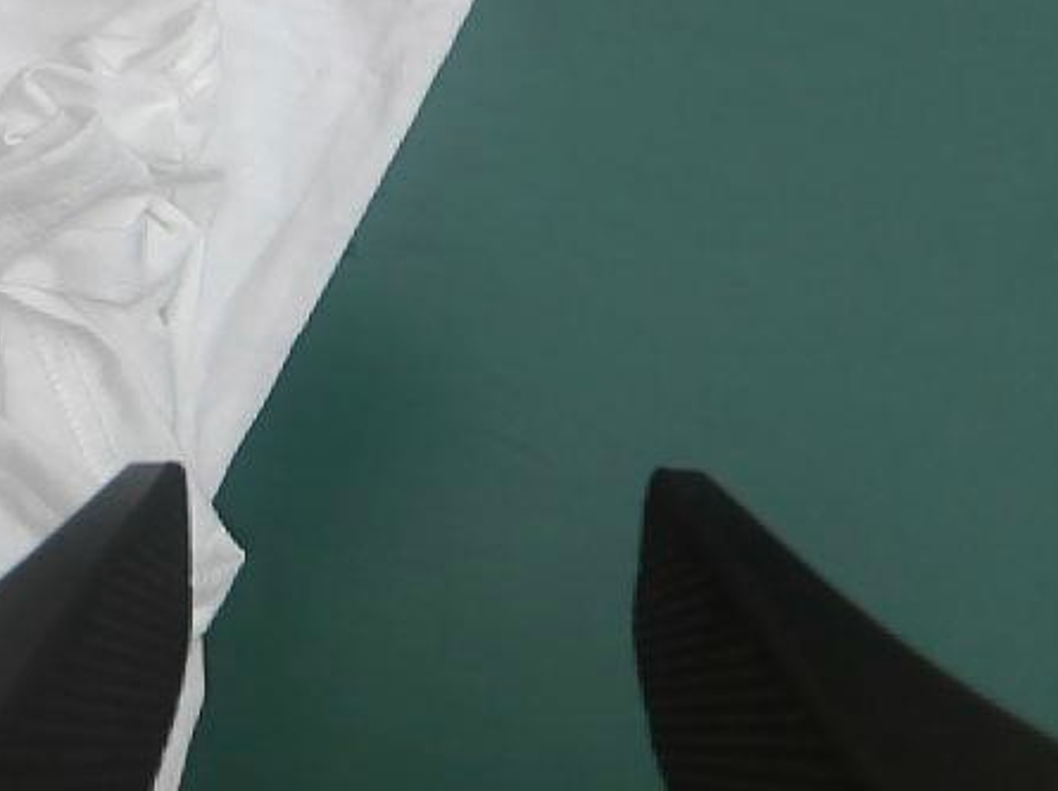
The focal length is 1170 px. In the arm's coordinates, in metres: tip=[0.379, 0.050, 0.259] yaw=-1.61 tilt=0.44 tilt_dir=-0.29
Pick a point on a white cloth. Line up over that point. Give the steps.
White cloth: pixel (13, 172)
Where the gripper would land: (324, 410)
Gap right in the picture ≈ -0.069 m
Gap up in the picture ≈ 0.053 m
Picture right, in the arm's axes = (cos(yaw), sin(yaw)) = (cos(-1.61), sin(-1.61)) = (-0.039, -0.999)
Picture up, in the arm's axes = (-sin(yaw), cos(yaw)) = (0.999, -0.039)
Move = gap right × picture right + gap up × picture up = -0.069 × (-0.039, -0.999) + 0.053 × (0.999, -0.039) = (0.056, 0.067) m
New position = tip + move = (0.379, 0.050) + (0.056, 0.067) = (0.435, 0.117) m
Length of the move = √(0.056² + 0.067²) = 0.087 m
Lined up to begin with (within 0.02 m)? 0.087 ≥ 0.02, so no
